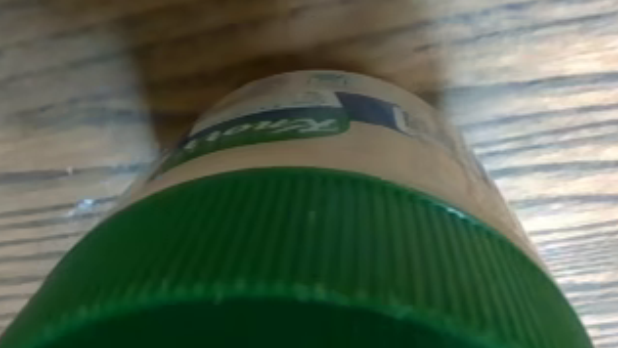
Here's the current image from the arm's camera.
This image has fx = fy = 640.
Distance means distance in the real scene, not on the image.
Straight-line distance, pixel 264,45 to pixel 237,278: 8 cm.
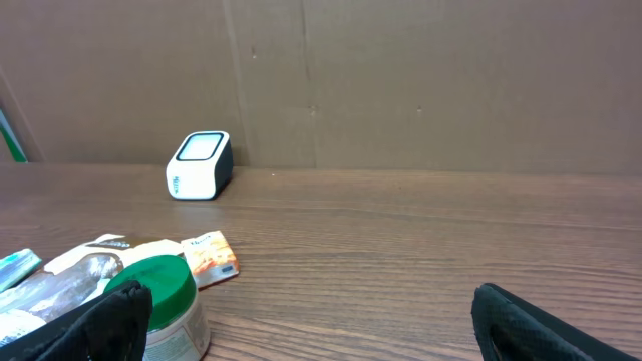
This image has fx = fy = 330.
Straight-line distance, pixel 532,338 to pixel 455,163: 56 cm.
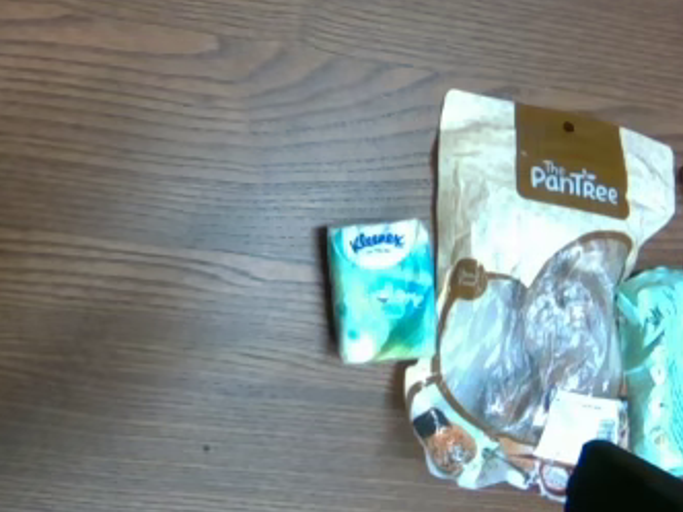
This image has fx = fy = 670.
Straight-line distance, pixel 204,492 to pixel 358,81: 25 cm.
